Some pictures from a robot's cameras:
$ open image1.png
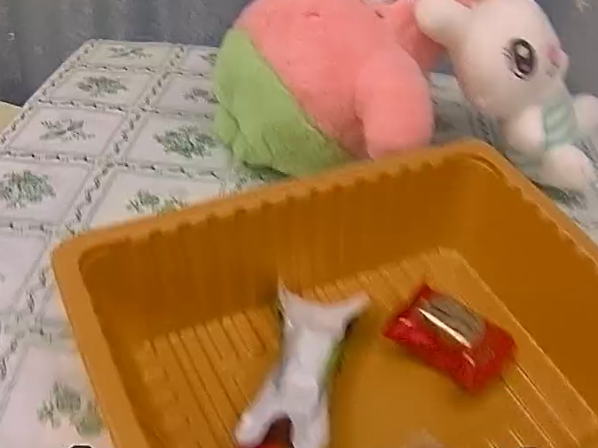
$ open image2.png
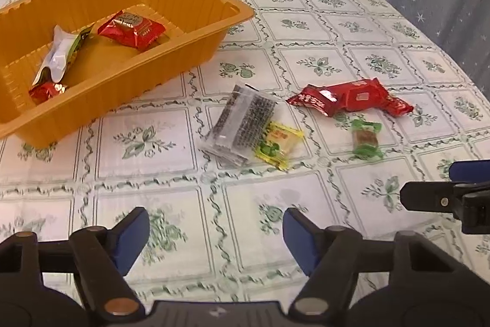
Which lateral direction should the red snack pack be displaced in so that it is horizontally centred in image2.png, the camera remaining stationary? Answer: Right
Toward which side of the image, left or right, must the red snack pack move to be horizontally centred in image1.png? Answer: Left
